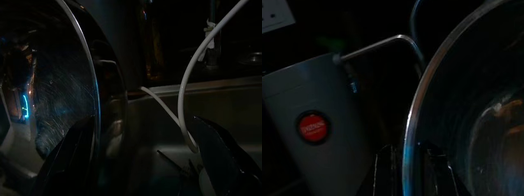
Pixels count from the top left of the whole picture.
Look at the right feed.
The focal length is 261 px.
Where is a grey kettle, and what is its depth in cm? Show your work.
Position in the image: (317, 149)
Opposite edges: (292, 156), (361, 119)
Size in the image = √((361 - 292)² + (156 - 119)²) = 78 px
Real size ≈ 11.5 cm
Depth = focal length × real size / size in the image = 261 × 11.5 / 78 = 38.5 cm
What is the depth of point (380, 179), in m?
0.082
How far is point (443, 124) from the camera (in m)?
0.125
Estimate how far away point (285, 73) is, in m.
0.349
